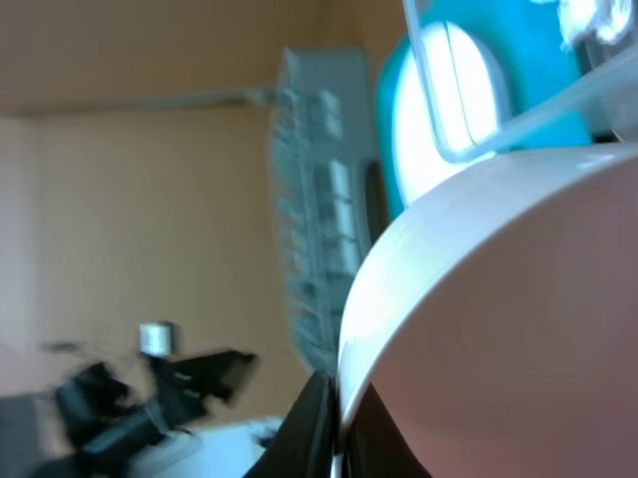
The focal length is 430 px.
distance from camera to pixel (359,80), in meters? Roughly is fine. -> Approximately 0.59 m.
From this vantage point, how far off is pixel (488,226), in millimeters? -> Approximately 67 mm.
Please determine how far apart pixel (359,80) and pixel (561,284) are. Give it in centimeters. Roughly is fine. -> Approximately 52 cm.
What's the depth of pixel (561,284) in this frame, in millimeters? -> Approximately 123 mm.
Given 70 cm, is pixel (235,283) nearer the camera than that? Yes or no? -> No.
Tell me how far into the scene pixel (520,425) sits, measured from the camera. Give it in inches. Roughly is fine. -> Approximately 5 in.
